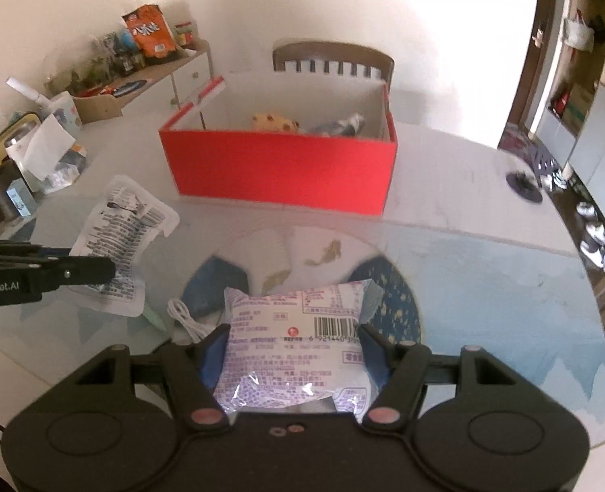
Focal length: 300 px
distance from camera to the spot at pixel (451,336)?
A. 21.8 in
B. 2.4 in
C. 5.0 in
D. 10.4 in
D. 10.4 in
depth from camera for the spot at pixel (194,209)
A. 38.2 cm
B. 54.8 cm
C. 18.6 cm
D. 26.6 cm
A. 38.2 cm
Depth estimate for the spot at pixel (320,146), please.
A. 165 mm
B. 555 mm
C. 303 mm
C. 303 mm
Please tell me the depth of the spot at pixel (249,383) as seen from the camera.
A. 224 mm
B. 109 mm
B. 109 mm
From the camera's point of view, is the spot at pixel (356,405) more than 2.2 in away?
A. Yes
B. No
A. Yes
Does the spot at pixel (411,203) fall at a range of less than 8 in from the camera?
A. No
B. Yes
A. No
